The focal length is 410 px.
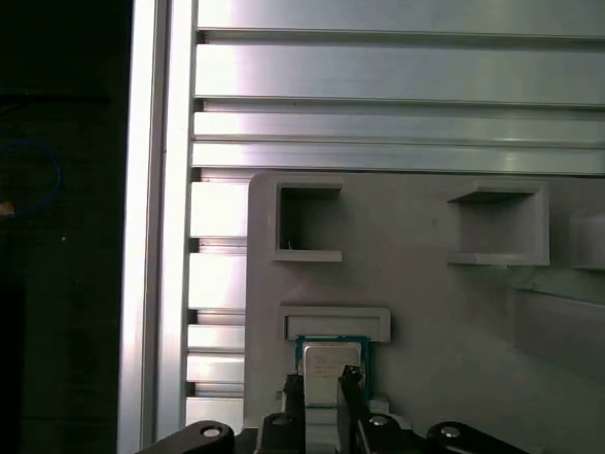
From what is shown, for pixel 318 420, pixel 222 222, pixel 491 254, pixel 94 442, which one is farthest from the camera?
pixel 94 442

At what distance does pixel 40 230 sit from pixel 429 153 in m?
1.151

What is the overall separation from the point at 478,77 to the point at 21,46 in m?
1.303

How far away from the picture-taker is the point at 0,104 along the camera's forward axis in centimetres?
107.2

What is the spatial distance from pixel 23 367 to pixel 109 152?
61.5 cm

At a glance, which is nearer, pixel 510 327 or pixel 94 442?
pixel 510 327

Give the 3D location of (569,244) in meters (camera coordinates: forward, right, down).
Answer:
(0.223, 0.146, 0.010)

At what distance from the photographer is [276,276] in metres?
0.222

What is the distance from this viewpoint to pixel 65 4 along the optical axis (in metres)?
1.111

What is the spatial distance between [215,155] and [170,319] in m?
0.096

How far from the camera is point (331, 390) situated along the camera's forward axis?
20.3cm

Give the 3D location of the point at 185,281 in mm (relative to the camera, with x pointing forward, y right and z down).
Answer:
(229, -66, 31)

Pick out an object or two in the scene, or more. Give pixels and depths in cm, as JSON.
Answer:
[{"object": "cpu", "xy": [329, 359], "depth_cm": 20.5}]

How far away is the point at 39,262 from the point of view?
3.524 ft

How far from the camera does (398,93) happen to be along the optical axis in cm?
23.4

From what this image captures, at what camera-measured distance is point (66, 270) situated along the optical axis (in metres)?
1.072

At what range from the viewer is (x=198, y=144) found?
9.19 inches
